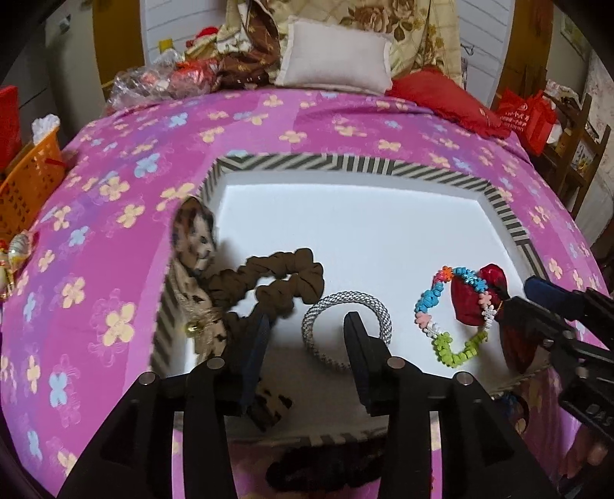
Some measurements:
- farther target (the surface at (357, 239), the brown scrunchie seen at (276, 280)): surface at (357, 239)
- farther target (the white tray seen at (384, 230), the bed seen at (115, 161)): bed
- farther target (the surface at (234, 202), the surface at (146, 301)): surface at (234, 202)
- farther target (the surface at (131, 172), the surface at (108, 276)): surface at (131, 172)
